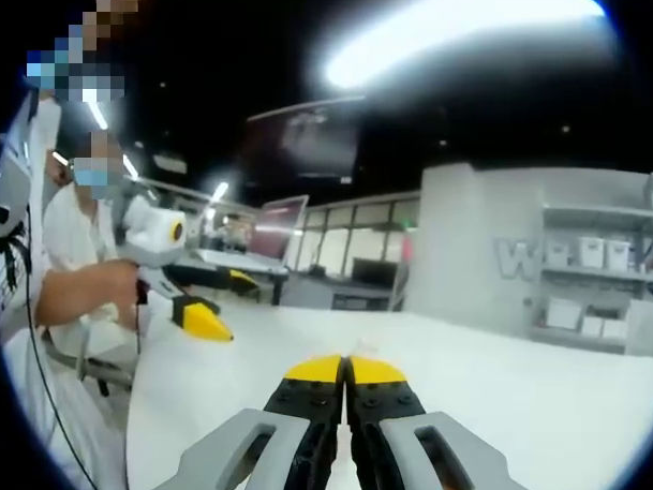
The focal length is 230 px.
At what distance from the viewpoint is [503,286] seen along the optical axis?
181.2 centimetres

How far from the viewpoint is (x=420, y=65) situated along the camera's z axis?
164.3 centimetres

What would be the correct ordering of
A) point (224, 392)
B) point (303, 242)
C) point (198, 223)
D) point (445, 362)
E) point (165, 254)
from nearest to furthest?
1. point (224, 392)
2. point (165, 254)
3. point (445, 362)
4. point (198, 223)
5. point (303, 242)

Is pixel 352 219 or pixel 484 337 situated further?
pixel 352 219

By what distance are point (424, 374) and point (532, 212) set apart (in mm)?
2470

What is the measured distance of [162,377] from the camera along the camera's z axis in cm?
18.4

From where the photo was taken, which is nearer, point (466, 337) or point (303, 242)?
point (466, 337)

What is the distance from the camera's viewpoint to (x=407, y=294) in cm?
279.4

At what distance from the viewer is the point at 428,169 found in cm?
300.7

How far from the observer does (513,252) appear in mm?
1803

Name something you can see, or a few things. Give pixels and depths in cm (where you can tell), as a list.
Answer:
- seated person (79, 231)
- wall-mounted display (302, 142): 77.3 cm

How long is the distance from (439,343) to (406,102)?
266.5 centimetres

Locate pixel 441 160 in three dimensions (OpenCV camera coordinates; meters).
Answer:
(1.641, -1.245, 2.841)

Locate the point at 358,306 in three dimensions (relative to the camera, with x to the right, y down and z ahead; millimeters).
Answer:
(377, 722, 2607)

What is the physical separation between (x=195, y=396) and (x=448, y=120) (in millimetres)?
3197

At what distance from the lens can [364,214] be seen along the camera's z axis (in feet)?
14.963

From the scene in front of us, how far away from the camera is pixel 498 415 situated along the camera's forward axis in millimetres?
183

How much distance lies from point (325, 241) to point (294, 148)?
14.920 feet
